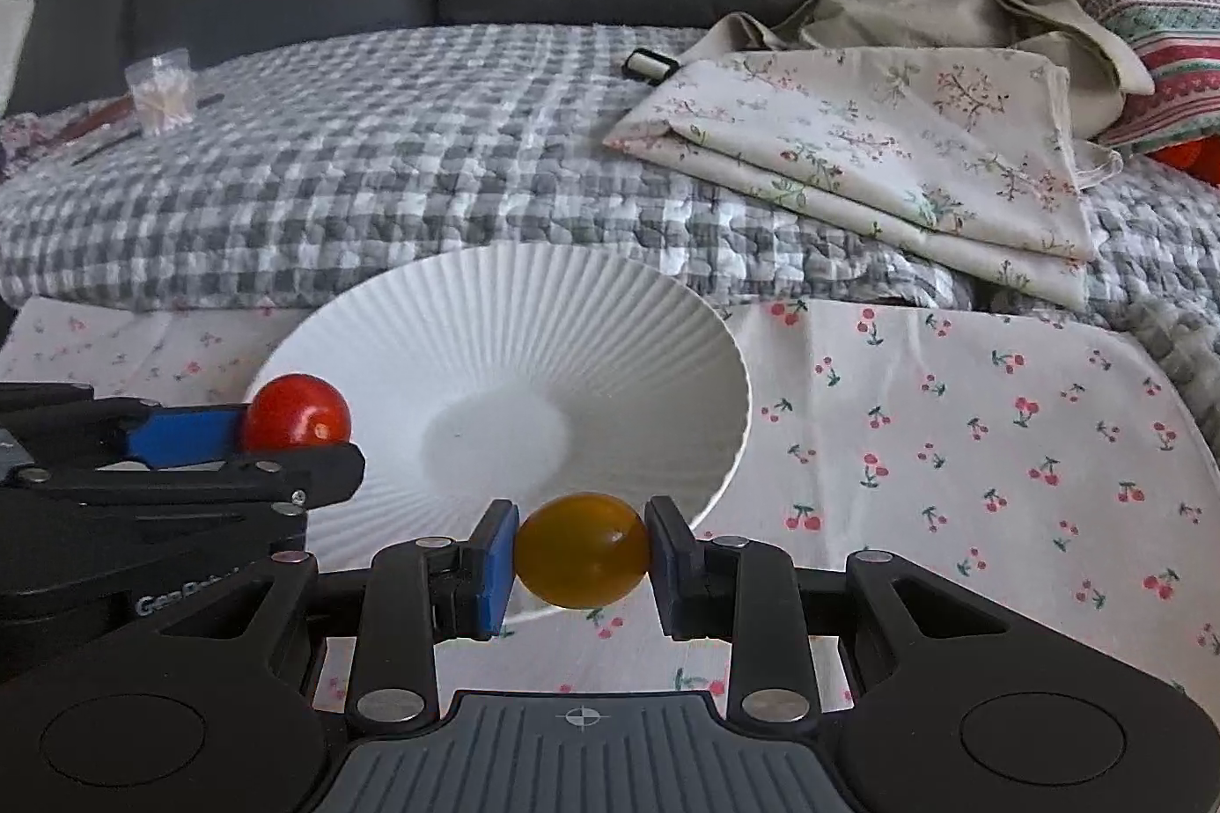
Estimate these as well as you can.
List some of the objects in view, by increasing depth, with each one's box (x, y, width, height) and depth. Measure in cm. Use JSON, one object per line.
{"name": "white plate", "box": [248, 244, 503, 325], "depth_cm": 31.0}
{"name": "folded floral cloth", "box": [606, 48, 489, 262], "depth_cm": 37.1}
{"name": "clear plastic cup", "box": [125, 48, 70, 88], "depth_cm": 51.5}

